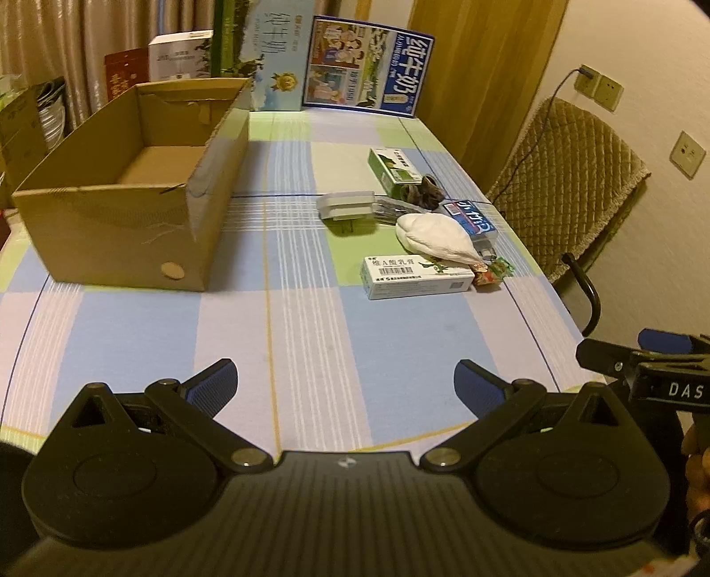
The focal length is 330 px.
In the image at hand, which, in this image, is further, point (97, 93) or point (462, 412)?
point (97, 93)

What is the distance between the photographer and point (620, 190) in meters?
0.58

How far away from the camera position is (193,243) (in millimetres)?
269

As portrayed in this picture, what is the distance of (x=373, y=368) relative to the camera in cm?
29.8

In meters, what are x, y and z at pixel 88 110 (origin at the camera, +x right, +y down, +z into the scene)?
(-1.309, -0.863, 1.121)

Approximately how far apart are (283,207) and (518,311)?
33.8 cm

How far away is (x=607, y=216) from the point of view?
0.63m

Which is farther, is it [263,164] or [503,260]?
[263,164]

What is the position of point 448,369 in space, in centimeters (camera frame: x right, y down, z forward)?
(10.0, 8.8, 30.8)

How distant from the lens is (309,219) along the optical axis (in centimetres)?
43.1

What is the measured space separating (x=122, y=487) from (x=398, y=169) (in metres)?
0.52

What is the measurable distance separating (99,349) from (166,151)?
39.1 centimetres

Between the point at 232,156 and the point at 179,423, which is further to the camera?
the point at 232,156

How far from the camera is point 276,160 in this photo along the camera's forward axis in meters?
0.52

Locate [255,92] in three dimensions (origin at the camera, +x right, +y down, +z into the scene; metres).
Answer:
(-0.197, -0.407, 0.615)

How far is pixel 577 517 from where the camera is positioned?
34 millimetres

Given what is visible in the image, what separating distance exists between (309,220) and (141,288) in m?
0.23

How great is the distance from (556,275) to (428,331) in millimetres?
677

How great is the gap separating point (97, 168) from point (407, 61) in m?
0.67

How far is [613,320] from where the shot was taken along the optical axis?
70.0cm

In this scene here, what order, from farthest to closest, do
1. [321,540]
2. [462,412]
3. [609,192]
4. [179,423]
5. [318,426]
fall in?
[609,192], [462,412], [318,426], [179,423], [321,540]

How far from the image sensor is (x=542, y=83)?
0.81 metres

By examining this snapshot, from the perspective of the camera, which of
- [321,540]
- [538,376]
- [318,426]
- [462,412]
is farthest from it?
[538,376]
